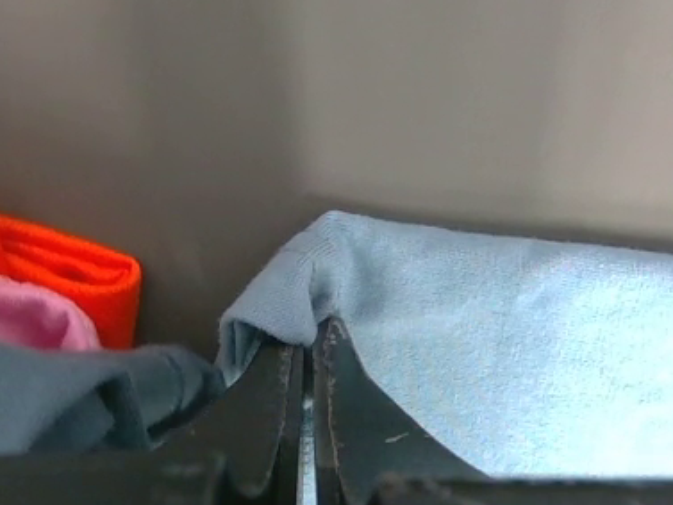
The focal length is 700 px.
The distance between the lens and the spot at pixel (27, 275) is 14 centimeters.
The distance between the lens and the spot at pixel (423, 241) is 14 centimeters.
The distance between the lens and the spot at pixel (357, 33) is 12 centimeters.
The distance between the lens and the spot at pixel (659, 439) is 15 centimeters.
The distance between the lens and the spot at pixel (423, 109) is 13 centimeters.
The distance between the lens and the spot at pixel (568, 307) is 14 centimeters.
